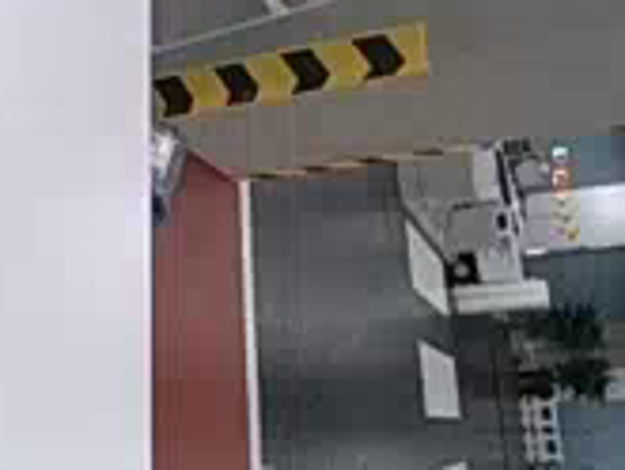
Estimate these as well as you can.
Camera-to-pixel (441, 418) range?
Answer: Close to 22.8 feet.
How much farther from the camera is pixel (304, 361) than pixel (221, 267)?
Answer: Depth difference is 2.7 feet.
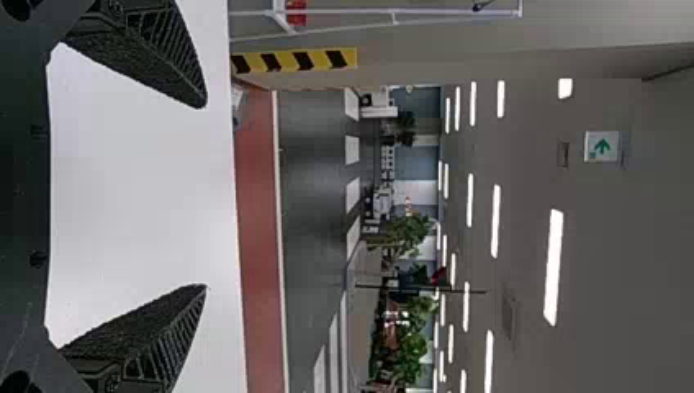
Camera-to-pixel (691, 182) range?
Answer: Close to 6.7 feet.
How much farther from the camera is pixel (622, 292) than pixel (228, 236)?
Answer: Depth difference is 7.0 feet.
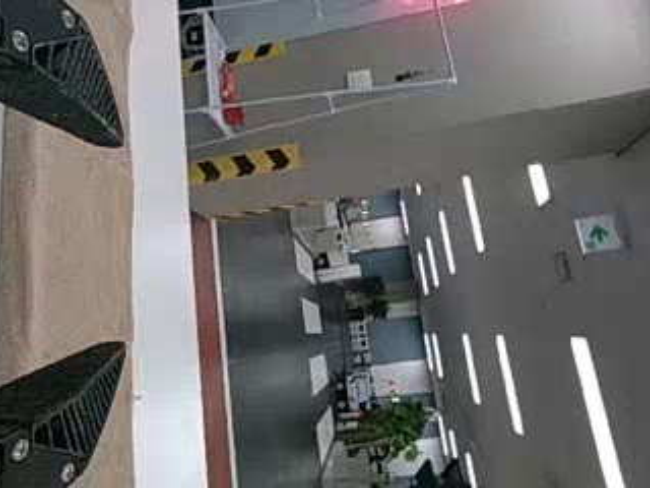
Camera-to-pixel (131, 438) range?
Answer: Close to 1.3 feet.
How much farther from the camera is pixel (334, 460) than pixel (594, 318)?
Answer: Depth difference is 11.6 feet.
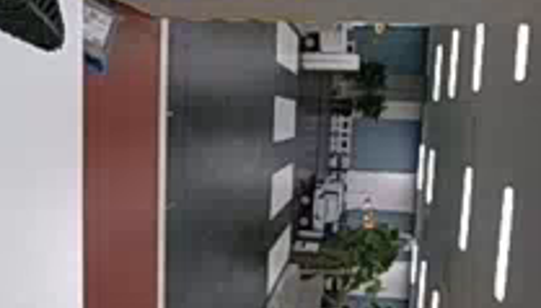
Camera-to-pixel (531, 205) range?
Answer: Close to 17.2 feet.
How much farther from the camera is pixel (280, 221) than pixel (110, 198)?
Answer: Depth difference is 15.7 feet.
